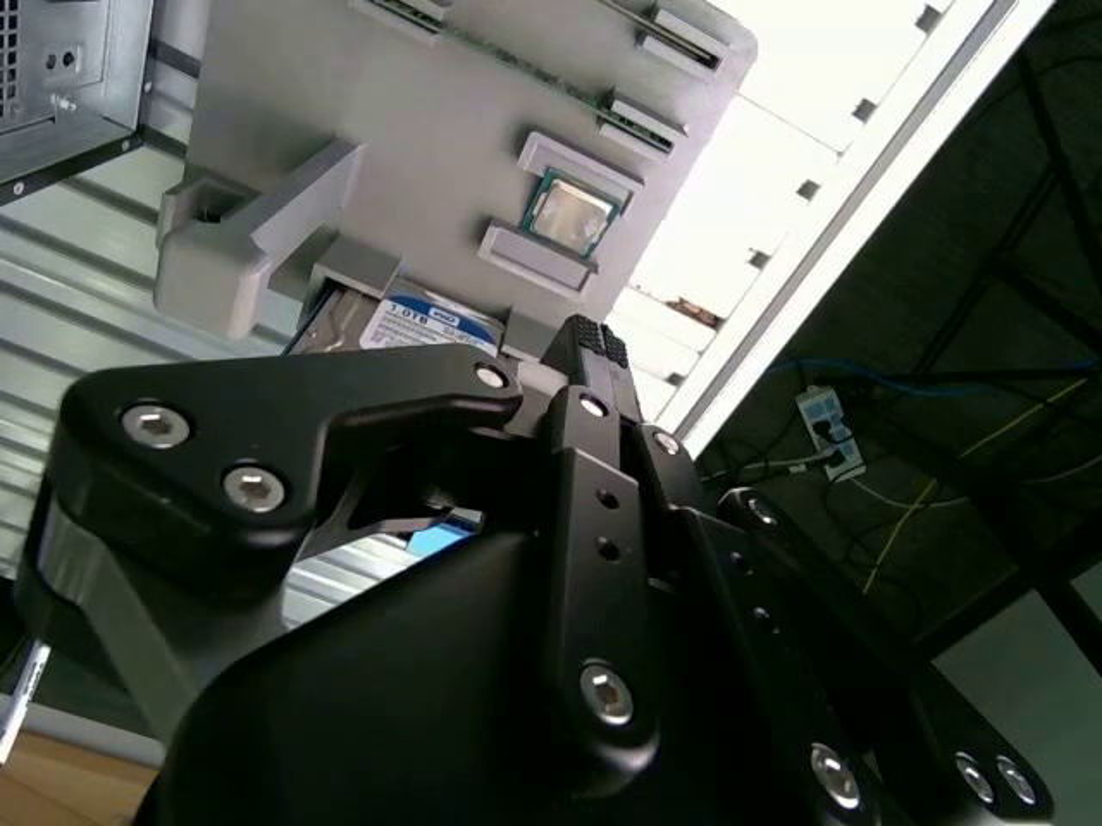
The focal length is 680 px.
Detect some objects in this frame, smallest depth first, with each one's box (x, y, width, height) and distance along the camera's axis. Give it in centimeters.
- computer processor chip: [523, 172, 97, 86]; 32.0 cm
- white power strip: [796, 385, 68, 95]; 134.1 cm

